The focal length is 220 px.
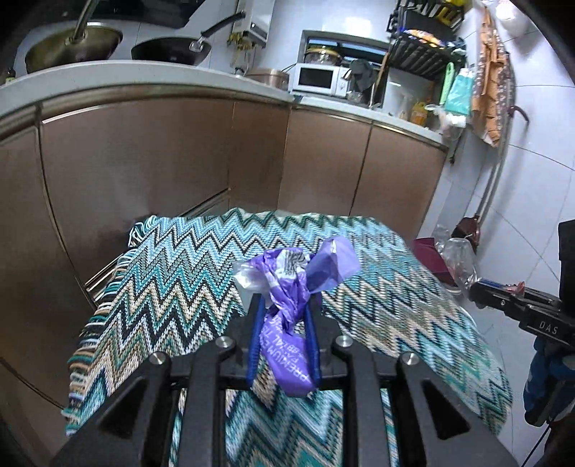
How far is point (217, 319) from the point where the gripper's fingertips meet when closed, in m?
0.165

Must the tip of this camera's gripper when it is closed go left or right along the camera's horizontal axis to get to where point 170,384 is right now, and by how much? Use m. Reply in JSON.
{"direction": "left", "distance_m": 0.042}

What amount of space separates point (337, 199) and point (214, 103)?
0.918 m

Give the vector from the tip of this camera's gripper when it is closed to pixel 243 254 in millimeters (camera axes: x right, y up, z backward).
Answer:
(-69, 13, -243)

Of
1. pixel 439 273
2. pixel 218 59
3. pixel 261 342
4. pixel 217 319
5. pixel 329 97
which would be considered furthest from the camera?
pixel 329 97

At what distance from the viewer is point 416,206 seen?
110.5cm

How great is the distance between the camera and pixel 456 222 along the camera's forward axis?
876 millimetres

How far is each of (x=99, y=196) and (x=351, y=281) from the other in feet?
1.537

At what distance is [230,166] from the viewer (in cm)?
71.1

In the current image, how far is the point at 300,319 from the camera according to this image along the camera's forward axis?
4.39 inches

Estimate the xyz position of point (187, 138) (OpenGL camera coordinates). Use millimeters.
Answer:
(-238, 252, -459)

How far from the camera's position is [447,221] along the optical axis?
89.8cm

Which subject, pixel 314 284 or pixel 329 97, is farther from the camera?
pixel 329 97

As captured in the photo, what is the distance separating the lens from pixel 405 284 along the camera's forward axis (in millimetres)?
361

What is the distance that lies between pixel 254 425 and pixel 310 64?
1.922 m

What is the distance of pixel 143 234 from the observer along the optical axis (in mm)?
365

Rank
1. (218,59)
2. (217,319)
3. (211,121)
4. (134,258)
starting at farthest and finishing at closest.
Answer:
(218,59) > (211,121) > (134,258) > (217,319)

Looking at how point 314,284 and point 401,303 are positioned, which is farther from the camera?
point 401,303

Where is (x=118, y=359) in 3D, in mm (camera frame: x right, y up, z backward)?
(-186, -131, -167)

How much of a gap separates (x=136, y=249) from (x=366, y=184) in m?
1.143

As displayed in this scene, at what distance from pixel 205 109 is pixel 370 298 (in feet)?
1.882

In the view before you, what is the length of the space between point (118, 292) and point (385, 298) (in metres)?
0.413

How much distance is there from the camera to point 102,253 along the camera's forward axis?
0.318 meters

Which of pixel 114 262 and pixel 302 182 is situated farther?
pixel 302 182

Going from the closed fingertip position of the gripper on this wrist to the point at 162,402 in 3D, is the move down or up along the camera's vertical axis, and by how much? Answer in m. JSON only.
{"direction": "down", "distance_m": 0.018}

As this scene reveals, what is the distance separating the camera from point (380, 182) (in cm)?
111.5

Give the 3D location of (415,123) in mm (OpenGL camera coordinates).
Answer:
(916, 826, -1173)
